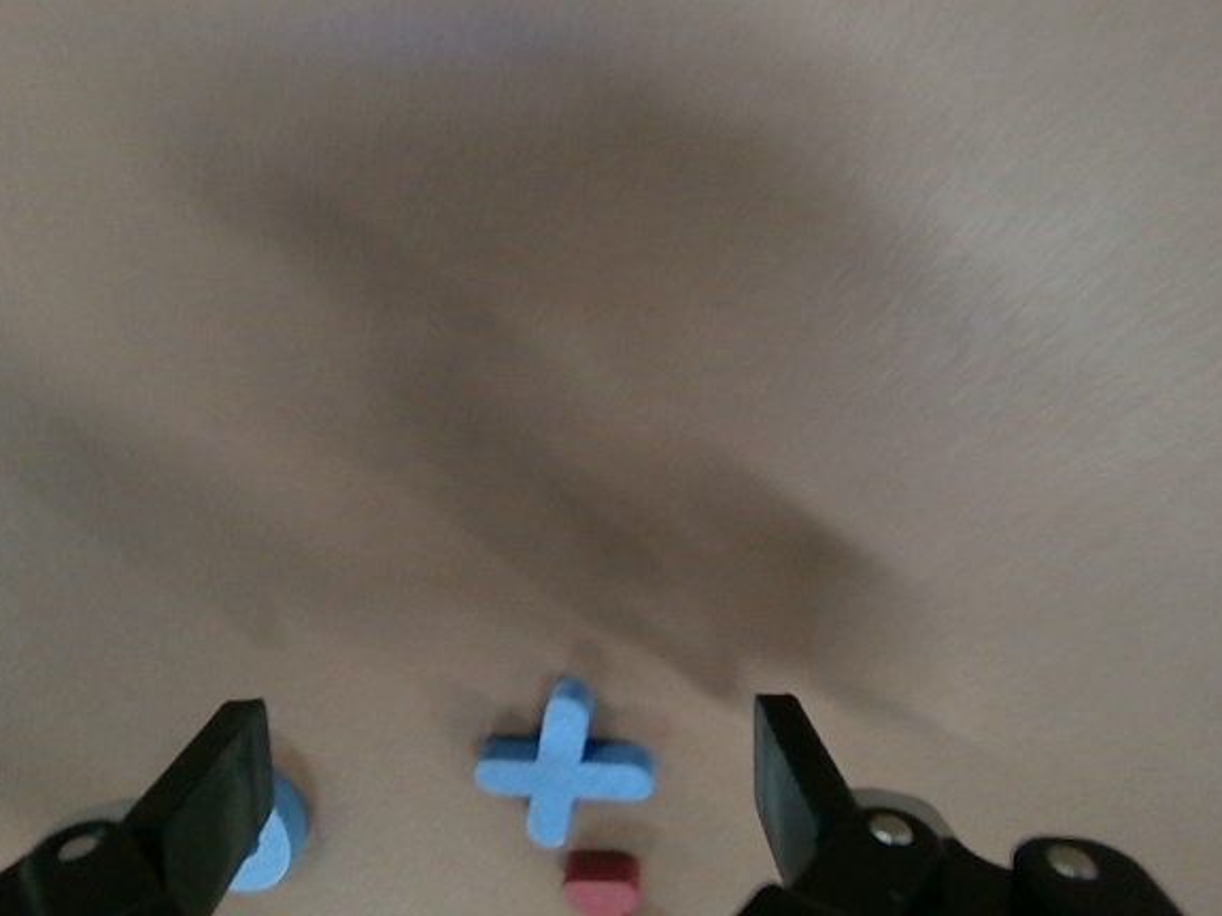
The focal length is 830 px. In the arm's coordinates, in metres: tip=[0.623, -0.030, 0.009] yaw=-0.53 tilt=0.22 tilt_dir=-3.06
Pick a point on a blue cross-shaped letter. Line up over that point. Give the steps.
Blue cross-shaped letter: pixel (566, 764)
Going straight down, the gripper lands at: (529, 670)
Error right in the image ≈ 0.009 m
Error up in the image ≈ -0.018 m
Image right, in the arm's axes = (cos(yaw), sin(yaw)) = (cos(-0.53), sin(-0.53)) = (0.863, -0.506)
Image up, in the arm's axes = (-sin(yaw), cos(yaw)) = (0.506, 0.863)
Move = error right × image right + error up × image up = 0.009 × (0.863, -0.506) + (-0.018) × (0.506, 0.863) = (-0.001, -0.020) m
Goal = tip + move = (0.623, -0.030) + (-0.001, -0.020) = (0.622, -0.050) m
Distance to move = √((-0.001)² + (-0.020)²) = 0.02002 m
Already lined up (within 0.02 m)? 0.02002 ≥ 0.02, so no
